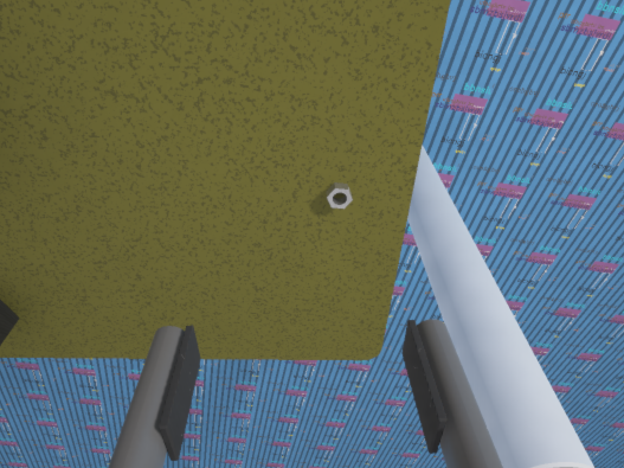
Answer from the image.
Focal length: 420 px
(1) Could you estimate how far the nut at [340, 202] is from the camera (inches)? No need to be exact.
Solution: 10 inches
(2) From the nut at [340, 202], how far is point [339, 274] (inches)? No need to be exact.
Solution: 2 inches
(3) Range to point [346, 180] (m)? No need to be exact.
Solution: 0.24 metres
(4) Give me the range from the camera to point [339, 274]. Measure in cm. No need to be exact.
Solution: 28 centimetres
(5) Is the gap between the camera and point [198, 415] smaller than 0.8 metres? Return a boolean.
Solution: false
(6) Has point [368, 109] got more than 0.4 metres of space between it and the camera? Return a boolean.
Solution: false
